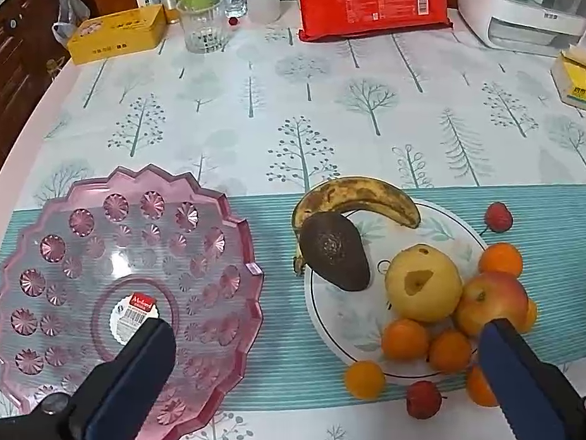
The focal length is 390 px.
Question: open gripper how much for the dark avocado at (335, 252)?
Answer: 5.6cm

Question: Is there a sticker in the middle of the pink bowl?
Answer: Yes, a label is stuck to the bottom of the bowl.

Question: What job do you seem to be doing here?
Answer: I seem to be moving fruit between the plate and the empty pink bowl.

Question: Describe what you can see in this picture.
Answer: A table with a tree-patterned cloth holds a scalloped pink bowl on the left and a white plate with assorted fruit on the right, with a few packages and containers along the far edge and two dark gripper fingers in front.

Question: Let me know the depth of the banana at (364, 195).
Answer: 40.6cm

